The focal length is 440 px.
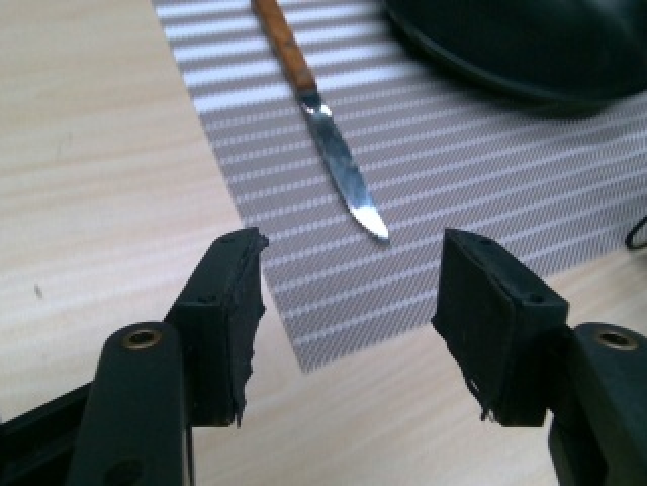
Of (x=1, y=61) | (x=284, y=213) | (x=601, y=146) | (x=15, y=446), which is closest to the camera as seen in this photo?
(x=15, y=446)

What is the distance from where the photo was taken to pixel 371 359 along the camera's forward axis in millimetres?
186

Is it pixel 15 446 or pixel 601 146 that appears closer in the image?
pixel 15 446

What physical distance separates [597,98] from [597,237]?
85mm

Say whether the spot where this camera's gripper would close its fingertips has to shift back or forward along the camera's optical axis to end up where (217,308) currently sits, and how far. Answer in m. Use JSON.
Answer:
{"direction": "back", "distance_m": 0.040}

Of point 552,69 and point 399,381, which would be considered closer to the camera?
point 399,381

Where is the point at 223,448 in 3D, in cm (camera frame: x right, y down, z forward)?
(-3.7, 7.6, 16.1)

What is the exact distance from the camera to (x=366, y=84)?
10.74 inches

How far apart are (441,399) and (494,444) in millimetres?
26

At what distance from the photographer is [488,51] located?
296 millimetres

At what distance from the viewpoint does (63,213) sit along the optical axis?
19.8cm

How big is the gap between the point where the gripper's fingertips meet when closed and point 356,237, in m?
0.103

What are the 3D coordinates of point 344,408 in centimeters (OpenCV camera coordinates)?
(0.8, 6.6, 17.5)

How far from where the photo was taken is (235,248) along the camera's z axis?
9.4 cm

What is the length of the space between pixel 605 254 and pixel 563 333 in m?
0.193

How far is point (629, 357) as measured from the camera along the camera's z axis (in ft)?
0.213

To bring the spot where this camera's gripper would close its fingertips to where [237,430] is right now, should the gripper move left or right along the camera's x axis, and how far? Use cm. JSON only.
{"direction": "left", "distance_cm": 4.1}

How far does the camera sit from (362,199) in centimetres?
22.3

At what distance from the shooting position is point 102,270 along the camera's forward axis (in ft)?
0.615

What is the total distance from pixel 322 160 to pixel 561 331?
6.96 inches

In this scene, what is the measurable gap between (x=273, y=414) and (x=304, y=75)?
187 millimetres

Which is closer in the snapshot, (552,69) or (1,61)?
(1,61)

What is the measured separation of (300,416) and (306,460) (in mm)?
16

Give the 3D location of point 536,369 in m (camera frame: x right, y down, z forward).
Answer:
(0.037, 0.022, 0.076)

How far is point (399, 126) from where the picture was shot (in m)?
0.258

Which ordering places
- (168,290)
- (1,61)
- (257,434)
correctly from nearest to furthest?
(257,434) → (168,290) → (1,61)

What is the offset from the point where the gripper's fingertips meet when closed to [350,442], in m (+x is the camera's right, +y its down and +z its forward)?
(0.002, 0.071, 0.056)
